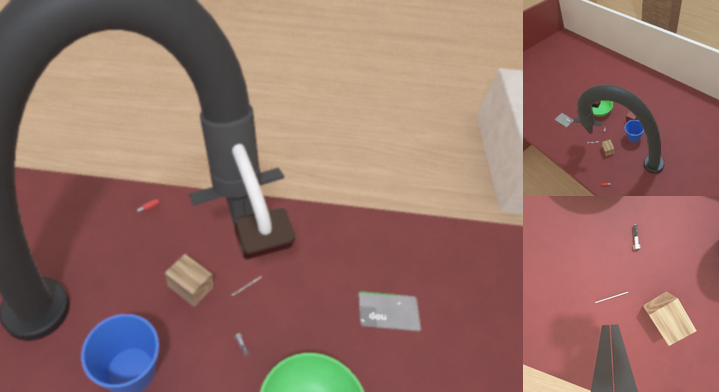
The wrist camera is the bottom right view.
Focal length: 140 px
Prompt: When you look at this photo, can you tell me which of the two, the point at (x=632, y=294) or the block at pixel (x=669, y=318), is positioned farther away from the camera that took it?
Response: the point at (x=632, y=294)

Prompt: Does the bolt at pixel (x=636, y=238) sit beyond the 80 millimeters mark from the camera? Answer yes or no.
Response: yes

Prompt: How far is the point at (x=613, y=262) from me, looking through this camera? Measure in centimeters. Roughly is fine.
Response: 20 centimeters

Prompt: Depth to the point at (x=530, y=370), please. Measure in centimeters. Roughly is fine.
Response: 122 centimeters

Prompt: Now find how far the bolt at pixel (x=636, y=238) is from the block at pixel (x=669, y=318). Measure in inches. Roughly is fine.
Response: 5 inches

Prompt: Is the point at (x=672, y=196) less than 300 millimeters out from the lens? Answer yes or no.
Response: yes

